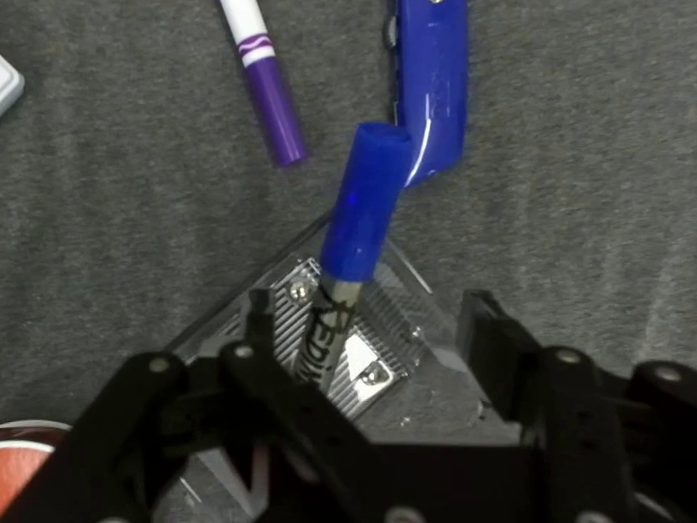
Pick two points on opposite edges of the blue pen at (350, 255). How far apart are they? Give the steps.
Physical span ≈ 1.6 cm
Edge pixels: (322, 247), (376, 263)
Span in pixels = sqrt((376 - 322)^2 + (263 - 247)^2) = 56 px
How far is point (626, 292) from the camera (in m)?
0.261
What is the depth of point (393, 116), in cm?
24.2
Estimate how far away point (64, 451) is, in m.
0.089
